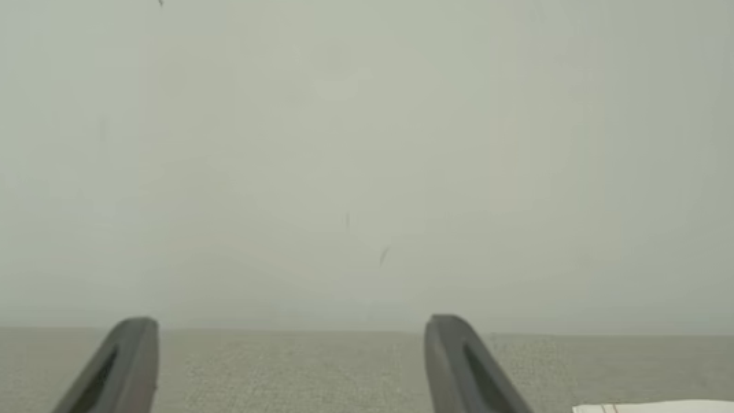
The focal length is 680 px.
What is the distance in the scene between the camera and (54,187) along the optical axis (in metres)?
0.65

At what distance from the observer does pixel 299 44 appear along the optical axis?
0.58 meters

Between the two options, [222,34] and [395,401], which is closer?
[395,401]

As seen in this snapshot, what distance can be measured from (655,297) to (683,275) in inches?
1.20

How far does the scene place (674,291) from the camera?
2.012 ft

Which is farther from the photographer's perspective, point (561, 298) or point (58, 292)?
point (58, 292)

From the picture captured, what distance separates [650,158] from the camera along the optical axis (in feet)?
1.89

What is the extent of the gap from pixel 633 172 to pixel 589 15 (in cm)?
13.4

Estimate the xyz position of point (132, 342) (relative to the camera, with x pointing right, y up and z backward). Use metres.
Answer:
(-0.033, -0.019, -0.093)

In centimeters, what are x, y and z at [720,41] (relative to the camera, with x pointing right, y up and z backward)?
(27.0, 12.5, -54.3)

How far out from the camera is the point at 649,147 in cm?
57.4

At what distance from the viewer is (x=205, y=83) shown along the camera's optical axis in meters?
0.60

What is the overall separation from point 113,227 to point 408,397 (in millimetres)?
385

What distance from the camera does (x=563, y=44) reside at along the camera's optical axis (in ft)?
1.82

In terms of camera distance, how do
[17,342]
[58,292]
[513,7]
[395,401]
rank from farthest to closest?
1. [58,292]
2. [513,7]
3. [17,342]
4. [395,401]

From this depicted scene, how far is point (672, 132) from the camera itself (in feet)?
1.87

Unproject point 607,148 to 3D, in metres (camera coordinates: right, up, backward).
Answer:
(0.198, 0.047, -0.579)

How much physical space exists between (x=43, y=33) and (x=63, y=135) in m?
0.09

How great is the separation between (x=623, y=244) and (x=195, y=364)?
381mm

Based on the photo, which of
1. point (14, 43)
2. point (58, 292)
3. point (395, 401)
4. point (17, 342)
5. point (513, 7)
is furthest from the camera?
point (58, 292)

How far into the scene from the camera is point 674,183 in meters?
0.58

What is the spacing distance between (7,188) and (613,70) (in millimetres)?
575

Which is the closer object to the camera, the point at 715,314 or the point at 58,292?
the point at 715,314
